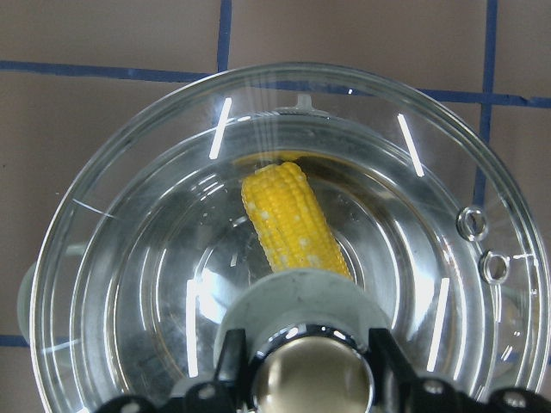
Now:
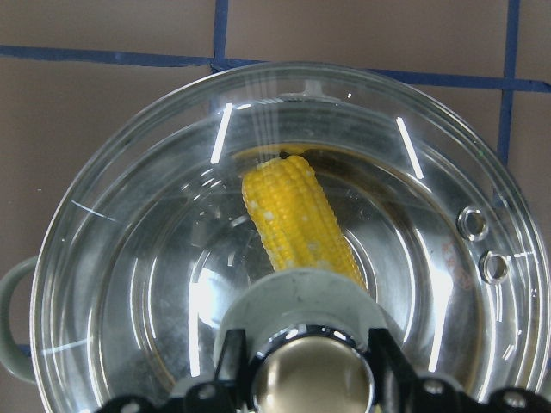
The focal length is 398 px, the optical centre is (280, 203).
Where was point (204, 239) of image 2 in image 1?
[205, 240]
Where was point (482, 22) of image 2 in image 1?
[462, 42]
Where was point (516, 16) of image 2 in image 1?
[494, 37]
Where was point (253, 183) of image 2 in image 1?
[251, 186]
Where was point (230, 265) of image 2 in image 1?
[232, 265]
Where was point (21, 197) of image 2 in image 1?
[39, 200]
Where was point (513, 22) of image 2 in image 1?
[491, 42]
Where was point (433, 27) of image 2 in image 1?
[417, 47]
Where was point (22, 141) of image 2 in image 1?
[41, 149]
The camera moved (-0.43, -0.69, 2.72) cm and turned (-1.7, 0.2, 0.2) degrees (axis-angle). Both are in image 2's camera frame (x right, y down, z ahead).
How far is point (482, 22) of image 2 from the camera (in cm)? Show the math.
In image 1: (462, 42)
Lens distortion: small
Without the rotation = (462, 42) rotated by (1.7, -0.2, -0.2) degrees = (462, 28)
Disparity in x = 462 - 482 = -20 px
Pixels from centre = 462 - 280 = 182 px
Depth = (focal length · move right - pixels from centre · move ahead) / disparity = (398 · (-0.43) - 182 · 2.72) / (-20) = (-171.14 - 495.04) / (-20) = -666.18 / (-20) = 33.3 cm
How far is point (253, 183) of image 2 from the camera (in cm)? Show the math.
In image 1: (251, 186)
Lens distortion: small
Without the rotation = (251, 186) rotated by (1.7, -0.2, -0.2) degrees = (249, 174)
Disparity in y = 174 - 183 = -9 px, too small to triangulate
Estimated depth ≈ 23.3 cm
